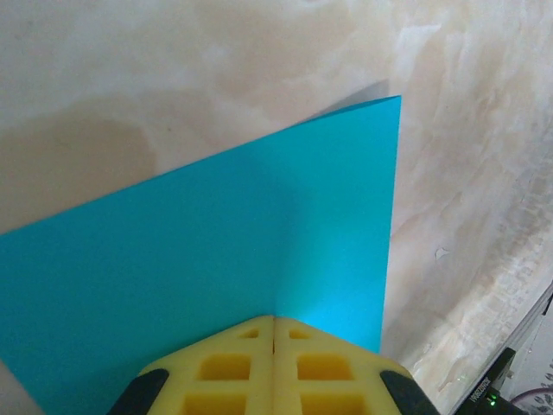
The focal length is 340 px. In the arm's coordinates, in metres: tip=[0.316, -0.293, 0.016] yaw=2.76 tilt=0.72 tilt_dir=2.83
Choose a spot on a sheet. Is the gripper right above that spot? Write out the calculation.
Sheet: at (216, 242)
Going straight down, the gripper lands at: (270, 331)
Error right in the image ≈ -0.016 m
Error up in the image ≈ 0.034 m
Image right, in the arm's axes = (cos(yaw), sin(yaw)) = (cos(2.76), sin(2.76)) = (-0.928, 0.372)
Image up, in the arm's axes = (-sin(yaw), cos(yaw)) = (-0.372, -0.928)
Move = error right × image right + error up × image up = -0.016 × (-0.928, 0.372) + 0.034 × (-0.372, -0.928) = (0.002, -0.038) m
Goal = tip + move = (0.316, -0.293) + (0.002, -0.038) = (0.318, -0.331) m
Distance to move = √(0.002² + (-0.038)²) = 0.038 m
Lined up (within 0.02 m)? 0.038 ≥ 0.02, so no
